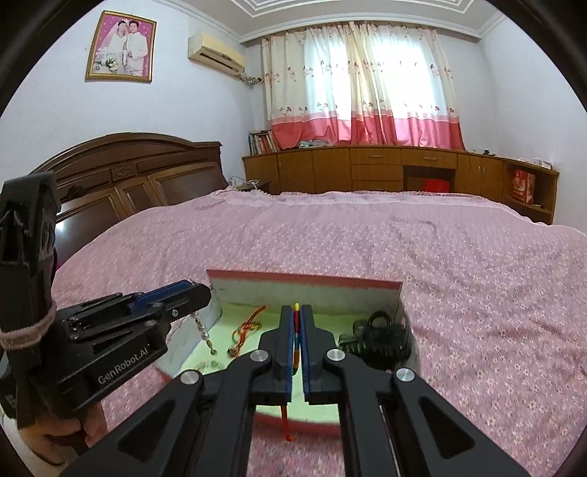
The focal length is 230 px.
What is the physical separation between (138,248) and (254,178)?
1894 millimetres

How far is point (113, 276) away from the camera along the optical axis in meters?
0.477

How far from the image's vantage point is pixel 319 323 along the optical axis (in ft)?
0.982

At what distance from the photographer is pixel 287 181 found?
223.7 cm

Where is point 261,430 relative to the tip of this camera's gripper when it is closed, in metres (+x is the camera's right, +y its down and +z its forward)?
(-0.036, 0.145, 0.048)

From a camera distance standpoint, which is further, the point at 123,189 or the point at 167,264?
the point at 123,189

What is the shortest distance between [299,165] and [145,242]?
1804 millimetres

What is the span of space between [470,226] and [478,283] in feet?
0.827

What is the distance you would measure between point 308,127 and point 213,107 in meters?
1.035

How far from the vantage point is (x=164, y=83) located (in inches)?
47.43

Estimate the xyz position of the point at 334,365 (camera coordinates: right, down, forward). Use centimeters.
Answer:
(1.4, 3.9, 7.3)

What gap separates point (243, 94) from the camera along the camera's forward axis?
216.2 cm

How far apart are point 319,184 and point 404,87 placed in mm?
1457

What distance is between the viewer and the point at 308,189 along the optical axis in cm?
220.2

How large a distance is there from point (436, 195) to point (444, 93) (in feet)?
5.334

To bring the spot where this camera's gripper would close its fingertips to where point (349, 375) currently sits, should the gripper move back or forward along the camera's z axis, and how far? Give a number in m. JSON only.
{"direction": "back", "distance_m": 0.063}

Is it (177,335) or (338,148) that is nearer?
(177,335)

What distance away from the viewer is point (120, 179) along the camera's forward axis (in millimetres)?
937

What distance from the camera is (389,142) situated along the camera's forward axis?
195.4 centimetres

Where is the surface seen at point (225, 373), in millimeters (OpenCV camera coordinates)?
(-24, 42, 68)

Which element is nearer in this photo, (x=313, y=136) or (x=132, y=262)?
(x=132, y=262)

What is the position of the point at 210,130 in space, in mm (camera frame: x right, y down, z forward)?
(-796, -1161, 1781)

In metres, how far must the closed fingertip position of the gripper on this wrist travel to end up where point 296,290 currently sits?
0.172

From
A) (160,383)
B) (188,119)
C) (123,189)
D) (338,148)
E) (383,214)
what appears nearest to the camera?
(160,383)

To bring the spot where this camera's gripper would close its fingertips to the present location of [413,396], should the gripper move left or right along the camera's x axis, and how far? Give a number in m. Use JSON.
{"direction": "right", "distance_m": 0.037}

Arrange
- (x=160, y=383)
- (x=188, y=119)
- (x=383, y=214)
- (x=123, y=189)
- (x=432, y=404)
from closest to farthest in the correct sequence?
1. (x=432, y=404)
2. (x=160, y=383)
3. (x=383, y=214)
4. (x=123, y=189)
5. (x=188, y=119)

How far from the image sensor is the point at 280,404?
67 millimetres
